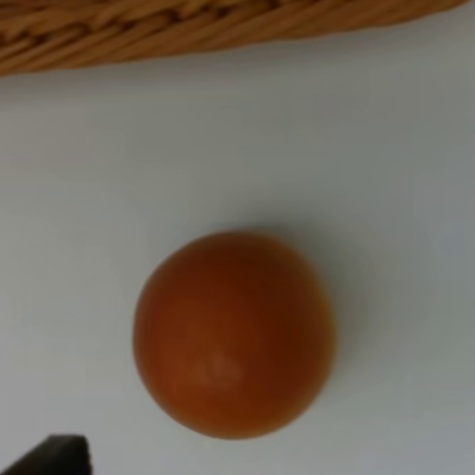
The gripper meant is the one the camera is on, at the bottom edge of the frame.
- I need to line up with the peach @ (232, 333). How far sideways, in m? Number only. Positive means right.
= -0.027
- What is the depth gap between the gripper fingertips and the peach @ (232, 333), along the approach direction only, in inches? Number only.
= 3.5
